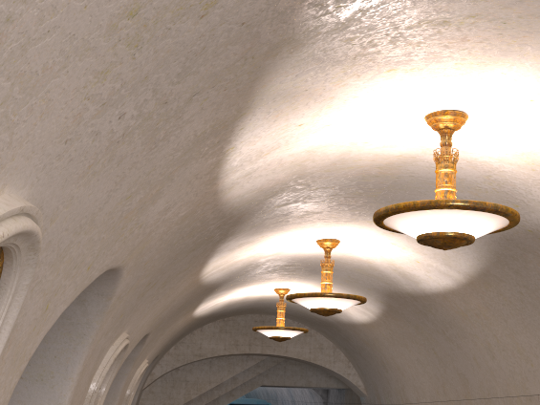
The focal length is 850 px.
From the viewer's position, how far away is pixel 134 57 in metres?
2.95

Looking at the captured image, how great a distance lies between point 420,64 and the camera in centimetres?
497

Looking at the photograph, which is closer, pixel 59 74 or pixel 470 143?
pixel 59 74

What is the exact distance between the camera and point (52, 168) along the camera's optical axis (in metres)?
3.08

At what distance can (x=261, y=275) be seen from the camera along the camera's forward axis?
13317 millimetres

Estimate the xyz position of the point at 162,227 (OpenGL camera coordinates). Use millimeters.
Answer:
(-750, -180, -5986)

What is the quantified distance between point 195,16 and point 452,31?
1.96m

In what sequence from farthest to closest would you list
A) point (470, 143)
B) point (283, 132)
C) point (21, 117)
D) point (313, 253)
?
1. point (313, 253)
2. point (470, 143)
3. point (283, 132)
4. point (21, 117)

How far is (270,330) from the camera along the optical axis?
1479 centimetres

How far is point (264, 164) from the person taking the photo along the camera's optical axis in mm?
6221

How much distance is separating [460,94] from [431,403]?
10.4 metres

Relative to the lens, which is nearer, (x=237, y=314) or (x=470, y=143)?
(x=470, y=143)

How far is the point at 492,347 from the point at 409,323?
2635mm

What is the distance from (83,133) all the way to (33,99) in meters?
0.61

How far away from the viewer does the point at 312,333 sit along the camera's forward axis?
65.4 ft

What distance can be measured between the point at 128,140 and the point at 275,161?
8.92 feet

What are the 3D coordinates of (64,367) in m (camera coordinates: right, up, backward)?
(-1.65, -1.33, -6.87)

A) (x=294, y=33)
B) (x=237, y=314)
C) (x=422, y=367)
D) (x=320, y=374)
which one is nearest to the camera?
(x=294, y=33)

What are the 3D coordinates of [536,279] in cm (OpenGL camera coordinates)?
(280, -80, -869)

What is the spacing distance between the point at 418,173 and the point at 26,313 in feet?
14.0

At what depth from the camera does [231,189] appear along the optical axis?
21.3 ft

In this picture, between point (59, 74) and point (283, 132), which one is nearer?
point (59, 74)

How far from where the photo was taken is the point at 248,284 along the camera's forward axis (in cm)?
1403
